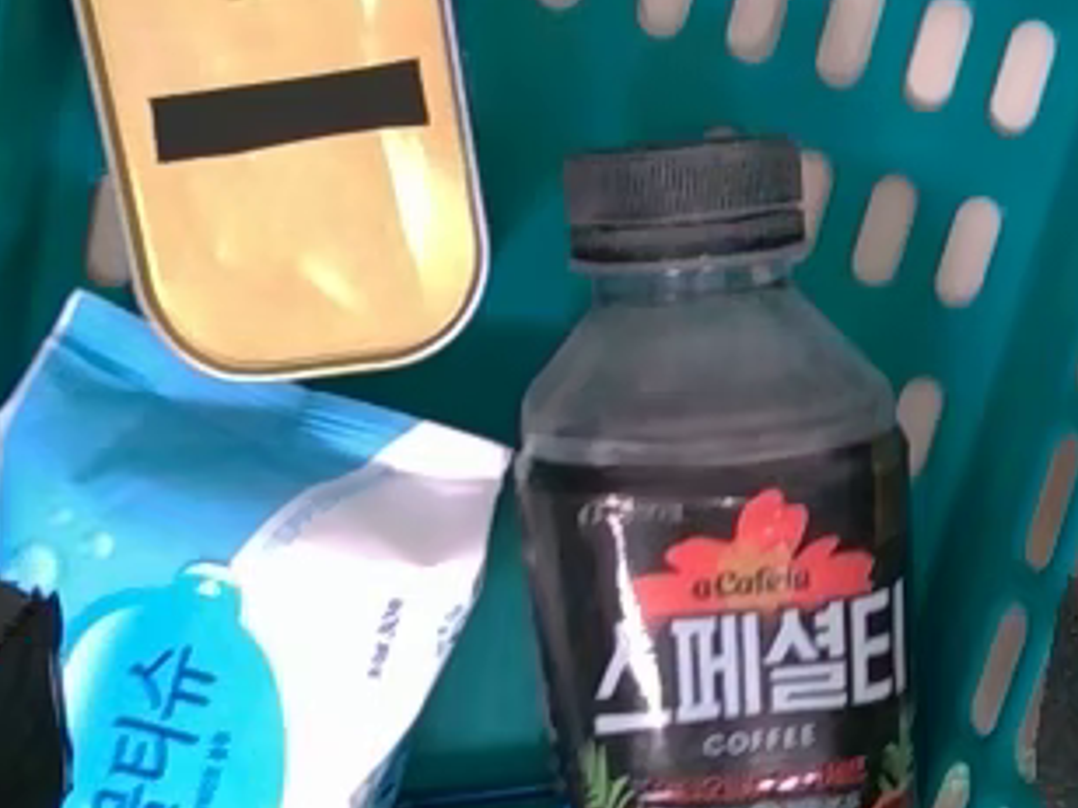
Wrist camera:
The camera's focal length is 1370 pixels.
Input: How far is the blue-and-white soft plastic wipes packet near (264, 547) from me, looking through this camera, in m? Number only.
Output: 0.231
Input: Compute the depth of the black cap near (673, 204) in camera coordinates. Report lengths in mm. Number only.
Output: 215
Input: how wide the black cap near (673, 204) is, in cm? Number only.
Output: 1.8
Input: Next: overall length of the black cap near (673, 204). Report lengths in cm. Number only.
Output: 3.8
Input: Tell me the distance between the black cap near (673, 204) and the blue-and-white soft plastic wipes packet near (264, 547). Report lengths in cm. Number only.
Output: 8.9
